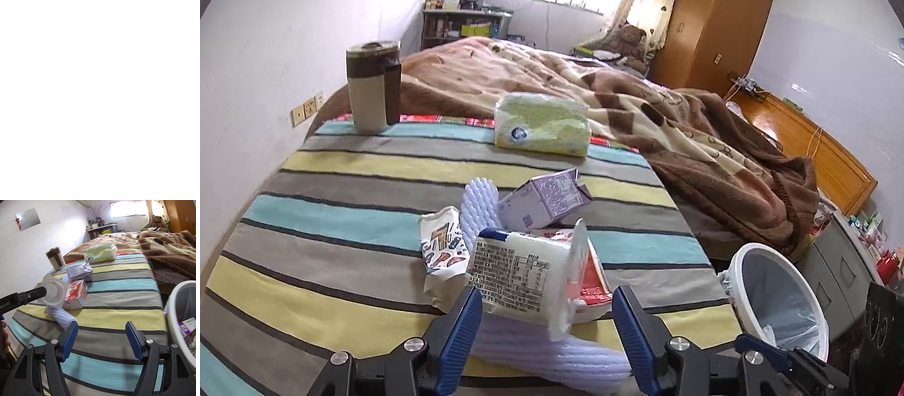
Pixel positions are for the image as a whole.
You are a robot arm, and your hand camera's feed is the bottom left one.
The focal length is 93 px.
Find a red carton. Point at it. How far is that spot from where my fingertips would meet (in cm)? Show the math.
Where the fingertips would meet: at (101, 325), depth ≈ 12.9 cm
Red carton: at (76, 295), depth ≈ 20.0 cm
Ahead = object depth - fingertip depth = 20.0 - 12.9 = 7.1 cm
Right of the fingertips ≈ -5.4 cm
Down from the fingertips ≈ -4.7 cm
Straight-line distance = √(ahead² + right² + down²) = √(7.1² + (-5.4)² + (-4.7)²) = 10.1 cm
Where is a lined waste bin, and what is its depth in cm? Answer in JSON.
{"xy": [174, 296], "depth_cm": 15.0}
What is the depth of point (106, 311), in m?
0.187
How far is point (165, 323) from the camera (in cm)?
13.1
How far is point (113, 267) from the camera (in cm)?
31.4
